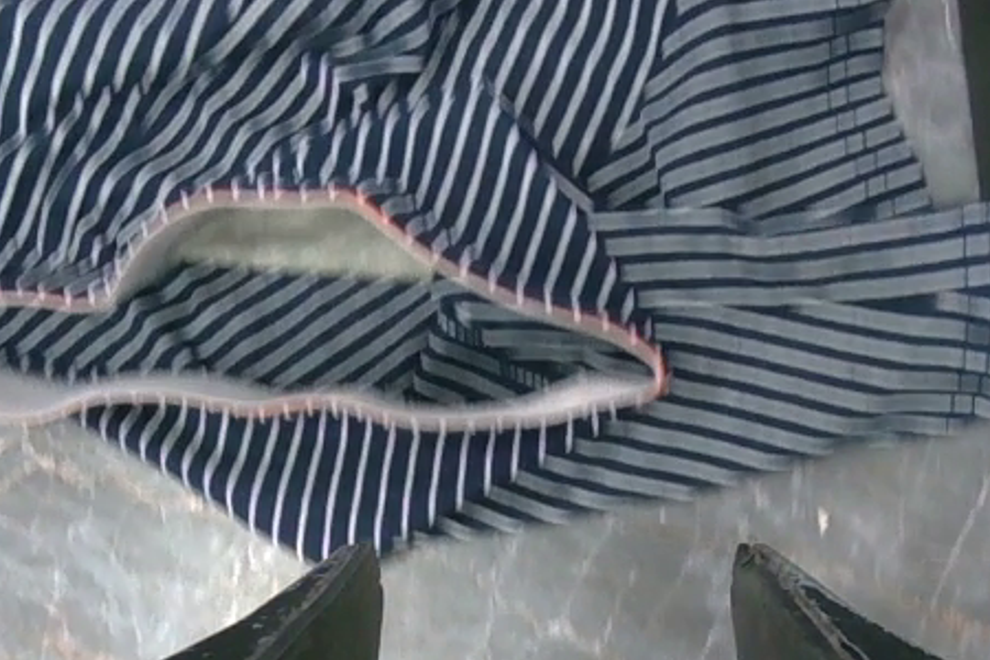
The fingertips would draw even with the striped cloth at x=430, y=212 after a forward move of 0.107 meters.
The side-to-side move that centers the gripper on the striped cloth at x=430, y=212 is 0.031 meters to the left.
